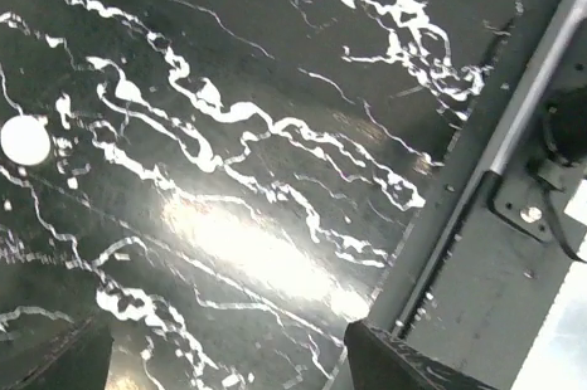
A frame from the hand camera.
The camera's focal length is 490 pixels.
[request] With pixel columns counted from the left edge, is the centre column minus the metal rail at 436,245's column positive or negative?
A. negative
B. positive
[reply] A
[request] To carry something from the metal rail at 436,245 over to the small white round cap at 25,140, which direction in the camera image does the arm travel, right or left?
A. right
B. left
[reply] B
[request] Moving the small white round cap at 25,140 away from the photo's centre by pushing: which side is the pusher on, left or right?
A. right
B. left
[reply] A
